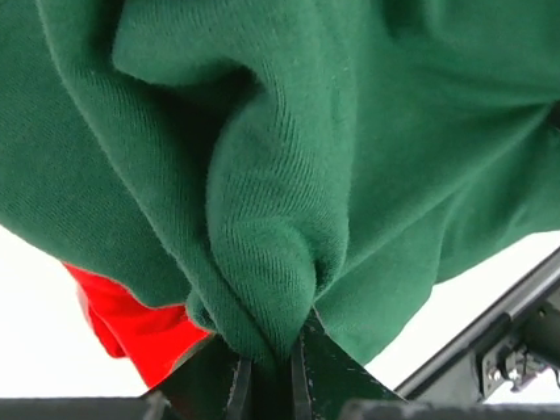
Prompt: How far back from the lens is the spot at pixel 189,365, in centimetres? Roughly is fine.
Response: 9

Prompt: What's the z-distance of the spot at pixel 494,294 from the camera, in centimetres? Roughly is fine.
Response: 54

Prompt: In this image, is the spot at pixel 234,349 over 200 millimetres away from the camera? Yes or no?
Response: No

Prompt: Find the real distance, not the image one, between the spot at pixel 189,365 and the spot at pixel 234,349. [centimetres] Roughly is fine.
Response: 1

